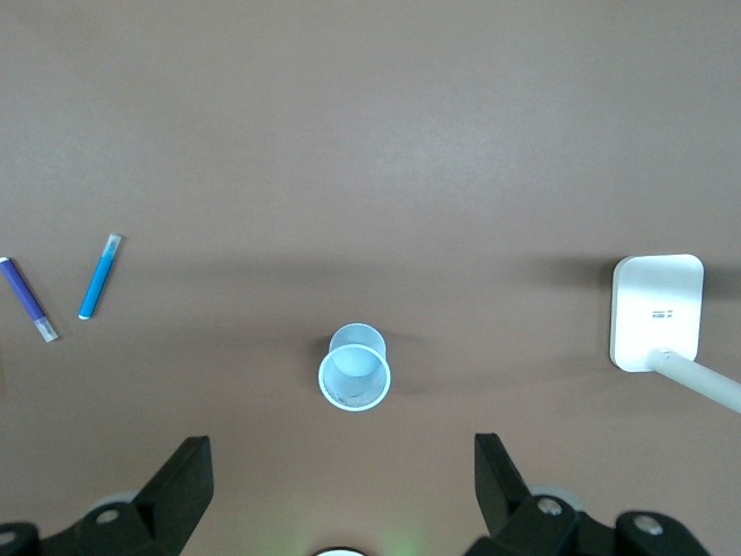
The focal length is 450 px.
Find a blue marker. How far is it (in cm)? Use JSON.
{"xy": [96, 286], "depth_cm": 62.7}
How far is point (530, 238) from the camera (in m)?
0.623
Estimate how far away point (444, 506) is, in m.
0.698
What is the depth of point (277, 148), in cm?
60.2
